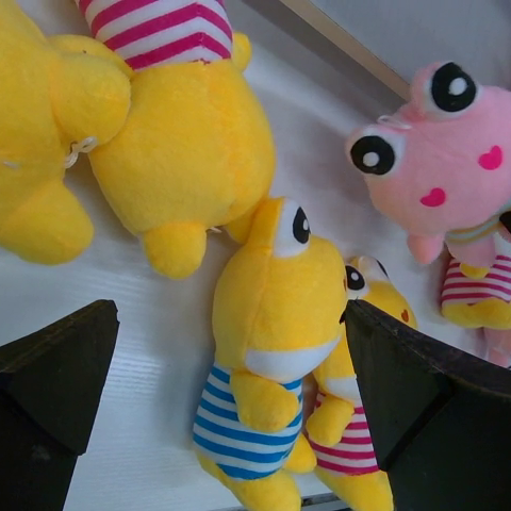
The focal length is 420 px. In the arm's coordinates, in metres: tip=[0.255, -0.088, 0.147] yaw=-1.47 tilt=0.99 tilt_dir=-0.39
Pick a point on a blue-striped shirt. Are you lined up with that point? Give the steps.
Blue-striped shirt: pixel (249, 455)
Spot straight below the gripper: (107, 276)
Error right in the picture: about 0.066 m
Error up in the picture: about -0.112 m
Picture right, in the arm's axes = (cos(yaw), sin(yaw)) = (cos(-1.47), sin(-1.47)) = (0.101, -0.995)
Picture up, in the arm's axes = (-sin(yaw), cos(yaw)) = (0.995, 0.101)
Move = error right * picture right + error up * picture up = 0.066 * (0.101, -0.995) + (-0.112) * (0.995, 0.101) = (-0.105, -0.077) m
Target = tip + move = (0.255, -0.088) + (-0.105, -0.077) = (0.150, -0.165) m
Distance to move = sqrt((-0.105)^2 + (-0.077)^2) = 0.130 m
Lined up (within 0.02 m)? 0.130 >= 0.02, so no
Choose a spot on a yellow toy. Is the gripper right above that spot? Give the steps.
Yellow toy: pixel (280, 292)
Spot straight below the gripper: (107, 276)
Error right in the picture: about 0.075 m
Error up in the picture: about -0.008 m
Picture right, in the arm's axes = (cos(yaw), sin(yaw)) = (cos(-1.47), sin(-1.47)) = (0.101, -0.995)
Picture up, in the arm's axes = (-sin(yaw), cos(yaw)) = (0.995, 0.101)
Move = error right * picture right + error up * picture up = 0.075 * (0.101, -0.995) + (-0.008) * (0.995, 0.101) = (0.000, -0.075) m
Target = tip + move = (0.255, -0.088) + (0.000, -0.075) = (0.255, -0.163) m
Distance to move = sqrt(0.000^2 + (-0.075)^2) = 0.075 m
Lined up (within 0.02 m)? 0.075 >= 0.02, so no
